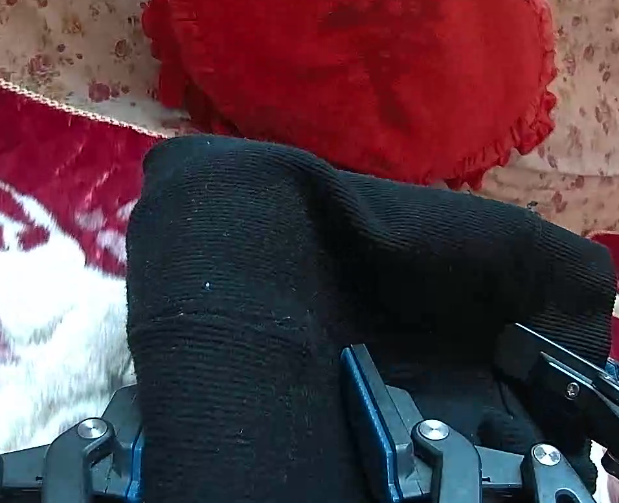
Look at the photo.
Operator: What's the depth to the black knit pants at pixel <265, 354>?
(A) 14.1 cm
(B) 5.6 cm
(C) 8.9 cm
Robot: C
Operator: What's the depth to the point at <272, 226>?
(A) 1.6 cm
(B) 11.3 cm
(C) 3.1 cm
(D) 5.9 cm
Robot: B
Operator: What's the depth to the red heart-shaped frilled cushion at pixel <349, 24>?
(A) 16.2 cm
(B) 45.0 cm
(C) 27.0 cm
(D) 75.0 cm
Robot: C
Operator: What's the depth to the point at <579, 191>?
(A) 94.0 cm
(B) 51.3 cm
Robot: B
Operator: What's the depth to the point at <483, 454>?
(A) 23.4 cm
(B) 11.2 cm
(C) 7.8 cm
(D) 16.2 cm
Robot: C
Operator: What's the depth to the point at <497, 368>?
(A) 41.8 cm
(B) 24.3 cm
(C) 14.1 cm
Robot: C
